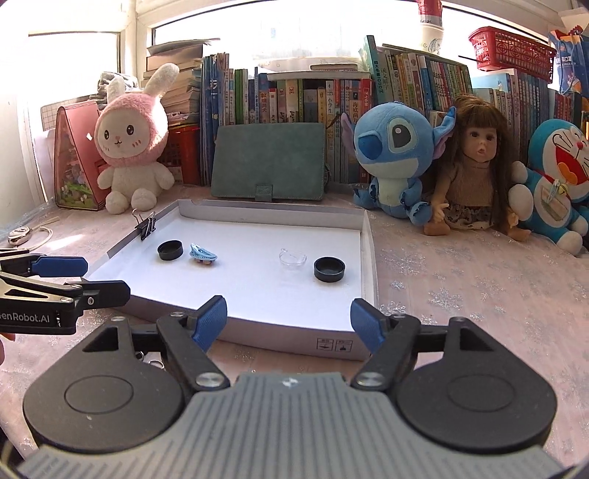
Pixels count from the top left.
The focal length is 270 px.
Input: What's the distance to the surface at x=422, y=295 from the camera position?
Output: 26.4 cm
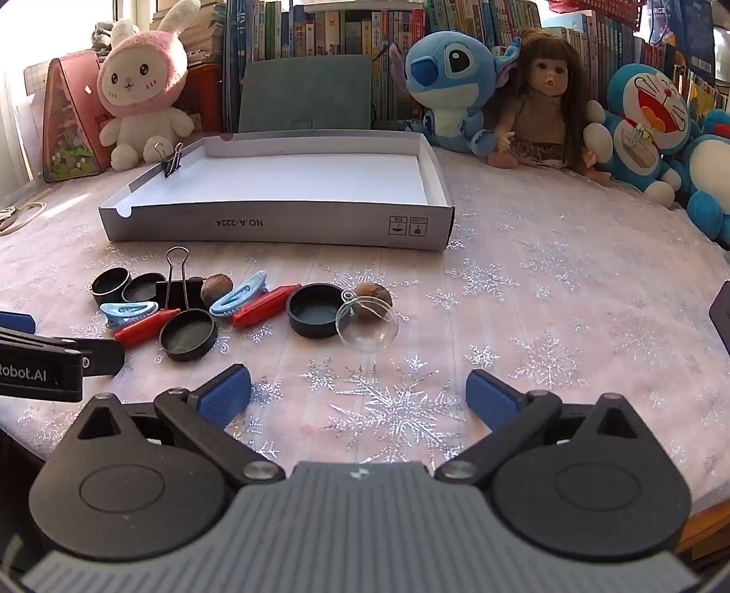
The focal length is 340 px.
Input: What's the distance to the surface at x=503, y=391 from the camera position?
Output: 10.2 cm
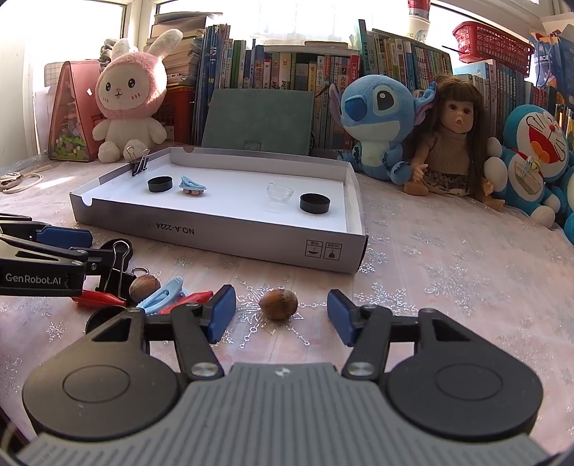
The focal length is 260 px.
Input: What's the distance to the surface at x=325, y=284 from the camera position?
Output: 19.1 cm
